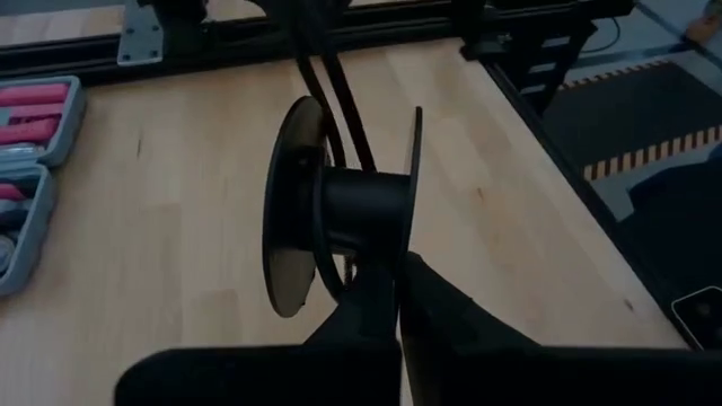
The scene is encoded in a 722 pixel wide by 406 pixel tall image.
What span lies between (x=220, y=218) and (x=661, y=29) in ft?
8.423

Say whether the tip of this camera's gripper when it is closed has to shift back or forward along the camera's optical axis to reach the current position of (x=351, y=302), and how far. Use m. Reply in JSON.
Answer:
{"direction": "back", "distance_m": 0.037}

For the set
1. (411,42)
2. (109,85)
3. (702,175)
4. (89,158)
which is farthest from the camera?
(702,175)

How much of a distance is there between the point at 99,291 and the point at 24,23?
436mm

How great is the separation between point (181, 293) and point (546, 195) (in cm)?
34.4

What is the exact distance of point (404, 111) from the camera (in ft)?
1.378

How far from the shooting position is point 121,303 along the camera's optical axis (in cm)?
28.5

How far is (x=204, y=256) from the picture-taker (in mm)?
311

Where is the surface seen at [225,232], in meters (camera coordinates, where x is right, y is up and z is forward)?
(-0.123, -0.024, 0.324)

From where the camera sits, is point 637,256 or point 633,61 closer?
point 637,256

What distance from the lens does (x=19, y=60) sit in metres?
0.427

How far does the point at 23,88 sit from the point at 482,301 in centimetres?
50.9

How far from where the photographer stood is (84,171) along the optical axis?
35.6 cm

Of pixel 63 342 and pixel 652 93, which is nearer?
pixel 63 342

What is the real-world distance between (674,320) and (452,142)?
0.245 meters

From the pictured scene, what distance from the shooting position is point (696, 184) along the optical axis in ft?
2.107

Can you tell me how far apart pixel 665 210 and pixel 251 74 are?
69.7 cm

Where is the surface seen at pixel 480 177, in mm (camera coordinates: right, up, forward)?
(118, 29, 369)

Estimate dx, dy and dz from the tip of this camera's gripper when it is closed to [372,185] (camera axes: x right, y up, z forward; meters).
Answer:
(-0.007, 0.025, 0.004)

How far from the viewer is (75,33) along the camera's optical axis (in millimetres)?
470

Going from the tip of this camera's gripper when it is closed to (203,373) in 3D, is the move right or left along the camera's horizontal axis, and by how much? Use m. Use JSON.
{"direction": "left", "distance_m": 0.026}

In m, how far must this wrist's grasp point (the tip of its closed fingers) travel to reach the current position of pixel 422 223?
0.231

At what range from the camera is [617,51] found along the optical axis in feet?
6.017

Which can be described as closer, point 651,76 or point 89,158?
point 89,158

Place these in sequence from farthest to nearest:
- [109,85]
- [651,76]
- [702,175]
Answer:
1. [651,76]
2. [702,175]
3. [109,85]

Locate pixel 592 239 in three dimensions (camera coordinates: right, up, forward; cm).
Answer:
(21.1, -3.1, 33.3)

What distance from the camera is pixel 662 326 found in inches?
11.41
